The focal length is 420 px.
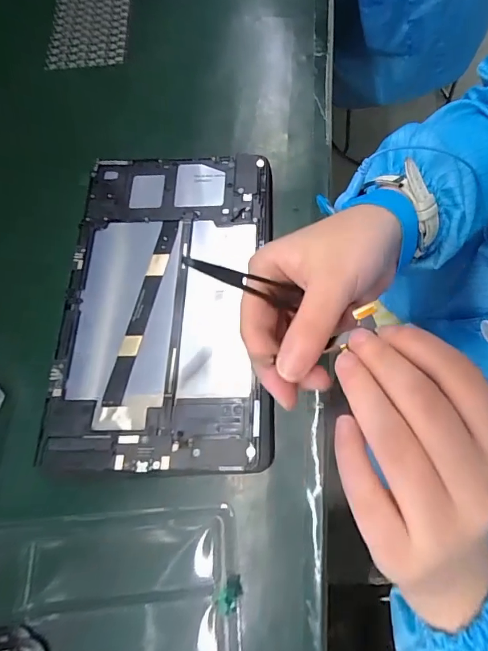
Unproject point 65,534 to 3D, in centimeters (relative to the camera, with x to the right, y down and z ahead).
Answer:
(-11.3, 13.1, 33.5)

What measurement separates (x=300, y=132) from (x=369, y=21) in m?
0.403

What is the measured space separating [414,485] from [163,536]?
0.687 ft

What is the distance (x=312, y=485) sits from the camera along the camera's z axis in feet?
1.013

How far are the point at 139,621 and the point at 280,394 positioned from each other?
0.675 feet

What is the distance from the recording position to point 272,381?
19.5 cm

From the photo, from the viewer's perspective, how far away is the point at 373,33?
1.948 feet

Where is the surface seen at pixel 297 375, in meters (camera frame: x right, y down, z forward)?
(0.026, 0.020, 0.193)

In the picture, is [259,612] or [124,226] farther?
[124,226]

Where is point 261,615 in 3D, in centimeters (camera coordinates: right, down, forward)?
(1.6, 17.2, 30.1)

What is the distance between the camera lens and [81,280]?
353mm

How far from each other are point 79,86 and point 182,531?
48.4 cm

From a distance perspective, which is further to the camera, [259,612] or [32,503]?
[32,503]

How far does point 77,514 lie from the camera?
0.335m

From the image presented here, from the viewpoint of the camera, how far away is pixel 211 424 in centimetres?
31.1

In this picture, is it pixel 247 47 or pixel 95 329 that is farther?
pixel 247 47

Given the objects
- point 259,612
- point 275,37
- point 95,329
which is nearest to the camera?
point 259,612

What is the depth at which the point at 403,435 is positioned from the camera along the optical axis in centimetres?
16.1

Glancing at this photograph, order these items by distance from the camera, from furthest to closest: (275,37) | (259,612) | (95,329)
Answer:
(275,37) → (95,329) → (259,612)

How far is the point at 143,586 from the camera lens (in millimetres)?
319

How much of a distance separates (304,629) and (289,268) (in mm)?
228

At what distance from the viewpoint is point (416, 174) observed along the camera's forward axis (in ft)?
0.720

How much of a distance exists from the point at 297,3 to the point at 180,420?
414 millimetres
